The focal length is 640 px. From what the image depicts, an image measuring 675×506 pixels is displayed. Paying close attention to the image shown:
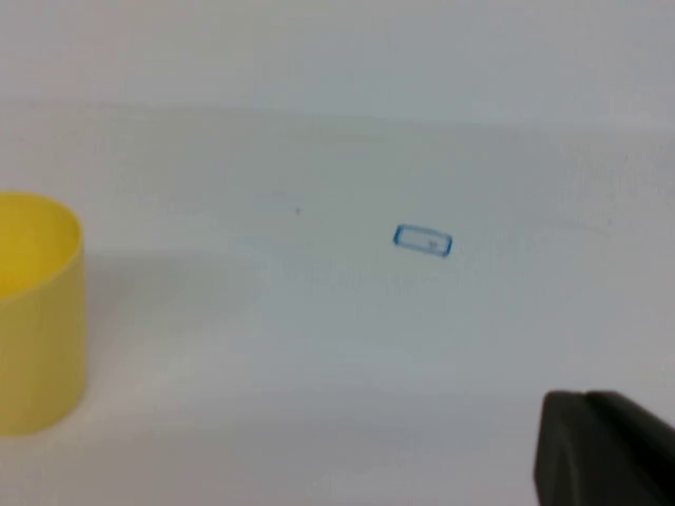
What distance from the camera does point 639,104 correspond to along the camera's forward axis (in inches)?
22.47

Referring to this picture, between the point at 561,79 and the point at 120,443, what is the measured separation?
0.462m

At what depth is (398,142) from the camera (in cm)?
54.6

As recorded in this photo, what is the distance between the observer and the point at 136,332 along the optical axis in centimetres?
34.6

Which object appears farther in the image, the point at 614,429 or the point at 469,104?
the point at 469,104

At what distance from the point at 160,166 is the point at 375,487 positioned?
30.1cm

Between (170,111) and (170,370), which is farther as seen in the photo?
(170,111)

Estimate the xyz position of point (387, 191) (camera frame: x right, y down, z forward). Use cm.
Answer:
(4.5, -5.3, 48.4)

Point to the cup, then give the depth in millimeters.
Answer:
[36,316], 256 millimeters

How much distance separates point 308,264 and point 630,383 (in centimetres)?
19.8

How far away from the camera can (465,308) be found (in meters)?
0.388

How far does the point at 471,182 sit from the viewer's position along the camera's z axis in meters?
0.506

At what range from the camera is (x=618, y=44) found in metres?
0.537

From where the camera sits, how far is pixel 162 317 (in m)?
0.357

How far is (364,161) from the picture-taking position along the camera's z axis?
0.515m

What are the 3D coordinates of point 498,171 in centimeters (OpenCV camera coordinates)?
(13.9, -7.3, 52.3)

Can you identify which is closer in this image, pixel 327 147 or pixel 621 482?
pixel 621 482

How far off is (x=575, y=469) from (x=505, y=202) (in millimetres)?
418
